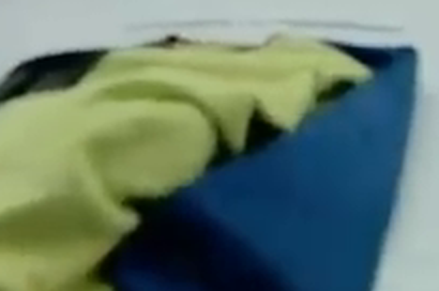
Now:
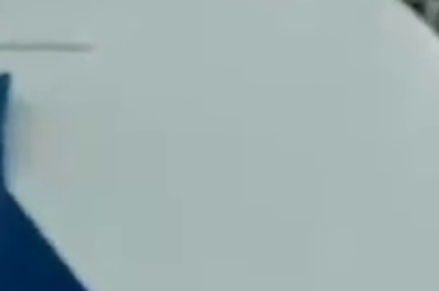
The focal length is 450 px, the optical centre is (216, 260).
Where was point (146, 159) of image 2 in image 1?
out of view
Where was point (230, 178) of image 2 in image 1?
out of view
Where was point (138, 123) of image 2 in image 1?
out of view
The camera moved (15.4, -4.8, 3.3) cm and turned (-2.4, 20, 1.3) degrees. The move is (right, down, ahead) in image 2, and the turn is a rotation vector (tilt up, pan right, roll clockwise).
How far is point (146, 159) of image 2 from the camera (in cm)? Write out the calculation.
In image 1: out of view, so can't triangulate
Estimated depth: about 25.8 cm
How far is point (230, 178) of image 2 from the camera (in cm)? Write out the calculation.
In image 1: out of view, so can't triangulate
Estimated depth: about 25.5 cm
